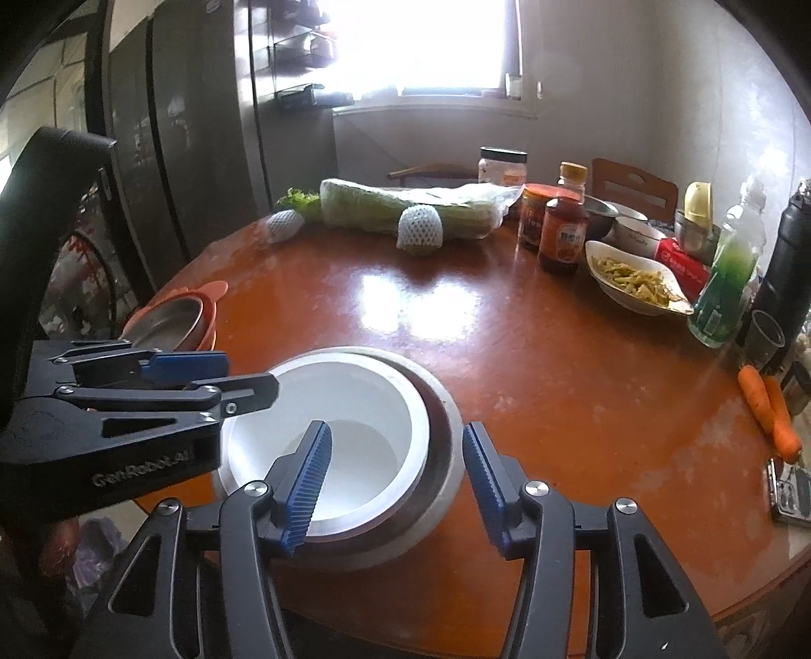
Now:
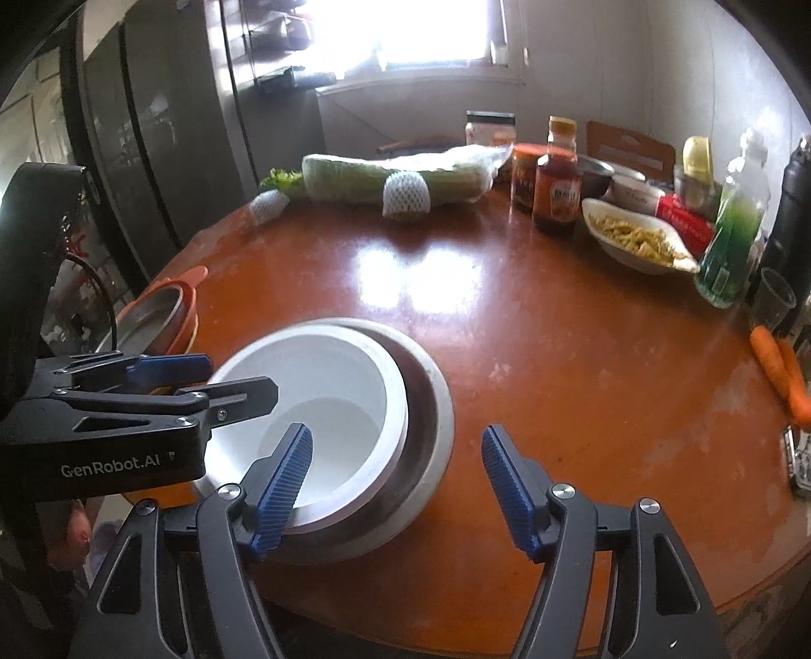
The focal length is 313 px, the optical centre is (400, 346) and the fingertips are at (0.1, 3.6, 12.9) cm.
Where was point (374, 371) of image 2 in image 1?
[397, 400]
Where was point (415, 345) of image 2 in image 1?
[431, 377]
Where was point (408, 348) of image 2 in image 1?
[425, 379]
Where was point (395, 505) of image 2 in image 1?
[411, 521]
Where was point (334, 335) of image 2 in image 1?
[358, 363]
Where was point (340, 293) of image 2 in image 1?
[356, 320]
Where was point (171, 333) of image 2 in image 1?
[191, 346]
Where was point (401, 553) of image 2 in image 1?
[416, 566]
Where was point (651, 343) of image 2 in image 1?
[644, 380]
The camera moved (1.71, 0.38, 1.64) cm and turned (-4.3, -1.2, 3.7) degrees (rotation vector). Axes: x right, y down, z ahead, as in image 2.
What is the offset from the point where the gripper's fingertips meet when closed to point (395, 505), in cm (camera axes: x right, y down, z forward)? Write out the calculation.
Same point in image 1: (411, 521)
Lens distortion: too large to triangulate
Estimated depth ≈ 11.2 cm
Right of the camera ≈ -0.2 cm
Down from the camera ≈ 6.3 cm
From the fingertips = (right, down, depth) − fingertips = (-0.2, 6.3, 11.2) − (0.1, 3.6, 12.9) = (-0.3, 2.7, -1.7) cm
Between the fingers? no
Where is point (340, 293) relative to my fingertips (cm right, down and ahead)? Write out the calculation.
Same point in image 1: (356, 320)
Lens distortion: small
With the camera's turn undone = (356, 320) rotated by (4.3, 1.2, -3.7) degrees = (360, 299)
Shift in x = 360 − 340 = 20 px
Pixels from centre = 360 − 400 = -40 px
Depth = (focal length × move right − pixels from centre × move ahead) ÷ shift = (313 × 1.71 − (-40) × 1.64) ÷ 20 = (535.23 − (-65.6)) ÷ 20 = 600.83 ÷ 20 = 30.0 cm
Right of the camera ≈ -5.9 cm
Down from the camera ≈ -5.2 cm
From the fingertips = (right, down, depth) − fingertips = (-5.9, -5.2, 30.0) − (0.1, 3.6, 12.9) = (-6.0, -8.8, 17.1) cm
Between the fingers? no
